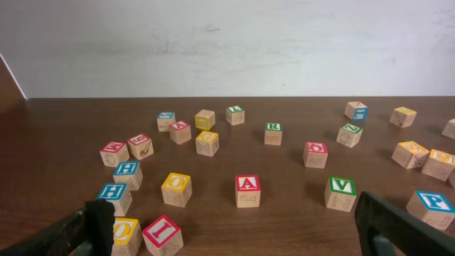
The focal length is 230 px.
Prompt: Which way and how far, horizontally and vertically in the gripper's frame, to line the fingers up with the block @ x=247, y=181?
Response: right by 2.5 centimeters and down by 12.5 centimeters

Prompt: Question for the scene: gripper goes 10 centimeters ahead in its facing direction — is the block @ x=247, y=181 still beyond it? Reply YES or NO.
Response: YES

